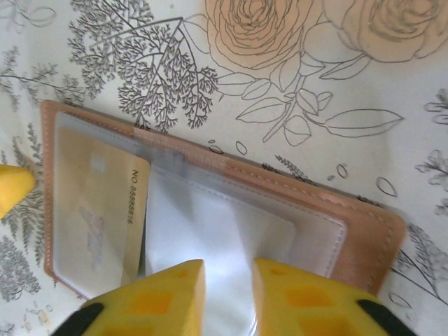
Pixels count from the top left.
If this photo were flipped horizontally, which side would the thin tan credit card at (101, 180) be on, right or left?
Right.

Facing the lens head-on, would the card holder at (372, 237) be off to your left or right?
Left.

